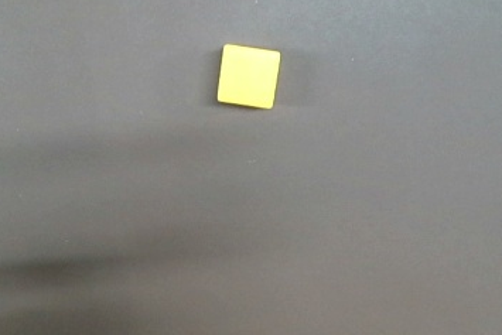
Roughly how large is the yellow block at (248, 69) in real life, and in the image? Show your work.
Actual size ≈ 5.3 cm
Opposite edges: (244, 107), (252, 46)
Apparent size = sqrt((252 - 244)^2 + (107 - 46)^2) = 62 px
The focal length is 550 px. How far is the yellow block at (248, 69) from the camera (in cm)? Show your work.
Depth = focal length * actual size / apparent size = 550 * 5.3 / 62 = 47.0 cm
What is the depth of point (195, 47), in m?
0.517
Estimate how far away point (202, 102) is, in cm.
53.0
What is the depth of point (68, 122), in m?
0.537
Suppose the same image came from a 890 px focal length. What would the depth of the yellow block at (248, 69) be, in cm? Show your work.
Depth = focal length * actual size / apparent size = 890 * 5.3 / 62 = 76.1 cm
